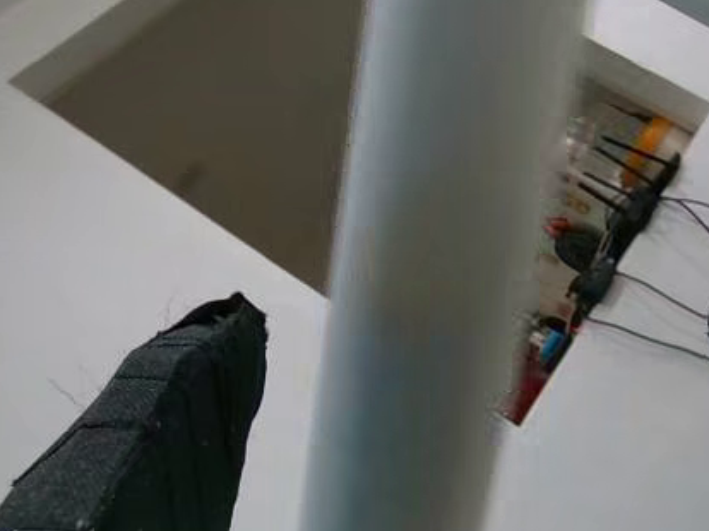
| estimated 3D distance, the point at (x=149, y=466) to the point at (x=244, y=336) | 27 mm. |
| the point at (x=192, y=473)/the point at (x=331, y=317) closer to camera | The point at (x=192, y=473). |
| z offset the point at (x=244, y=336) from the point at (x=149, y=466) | 24 mm. |
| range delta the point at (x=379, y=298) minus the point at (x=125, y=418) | 21 mm. |
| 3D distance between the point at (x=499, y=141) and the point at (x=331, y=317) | 35 mm. |
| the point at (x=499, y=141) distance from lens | 96 mm. |
